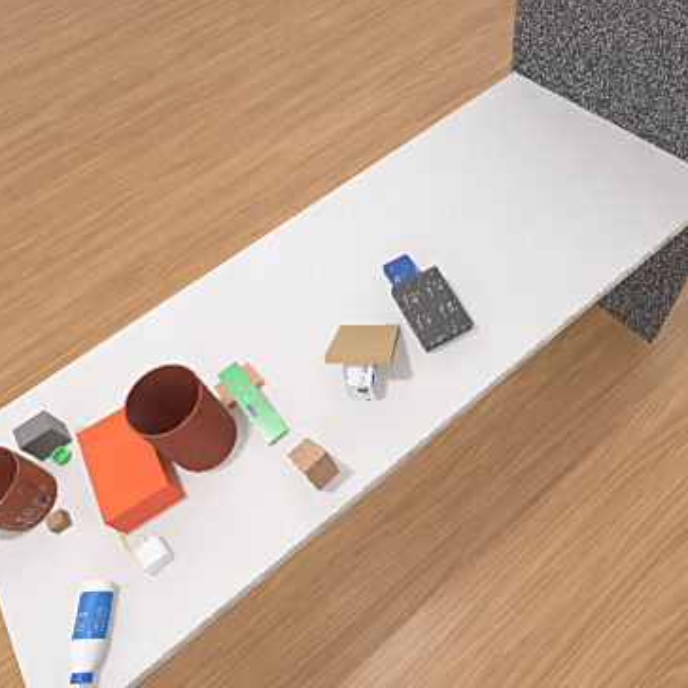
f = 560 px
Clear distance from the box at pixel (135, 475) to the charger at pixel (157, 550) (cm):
3.0
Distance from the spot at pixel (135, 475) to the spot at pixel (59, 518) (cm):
16.2
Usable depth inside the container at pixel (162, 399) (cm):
16.6
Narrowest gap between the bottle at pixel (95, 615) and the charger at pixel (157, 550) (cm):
4.6
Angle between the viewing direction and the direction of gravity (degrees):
33
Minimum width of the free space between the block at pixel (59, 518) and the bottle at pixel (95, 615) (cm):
11.9
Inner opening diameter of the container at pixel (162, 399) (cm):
12.2
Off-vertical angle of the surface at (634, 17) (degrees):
0
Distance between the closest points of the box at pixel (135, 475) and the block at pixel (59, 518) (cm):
7.7
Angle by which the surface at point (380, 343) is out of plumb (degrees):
55
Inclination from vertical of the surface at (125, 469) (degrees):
90
